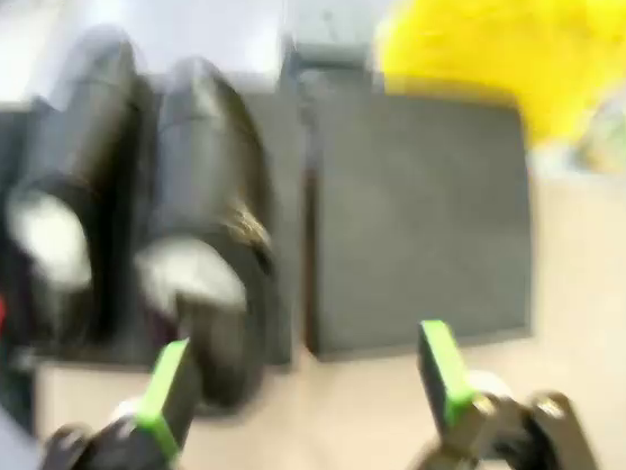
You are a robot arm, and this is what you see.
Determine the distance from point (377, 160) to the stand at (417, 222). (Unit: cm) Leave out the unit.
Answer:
6
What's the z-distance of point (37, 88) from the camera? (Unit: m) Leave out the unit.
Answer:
1.43
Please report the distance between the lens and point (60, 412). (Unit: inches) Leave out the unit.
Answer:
13
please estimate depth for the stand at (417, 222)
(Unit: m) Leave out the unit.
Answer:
0.34
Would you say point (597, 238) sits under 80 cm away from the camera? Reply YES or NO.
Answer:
YES
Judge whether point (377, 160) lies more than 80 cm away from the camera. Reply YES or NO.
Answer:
NO
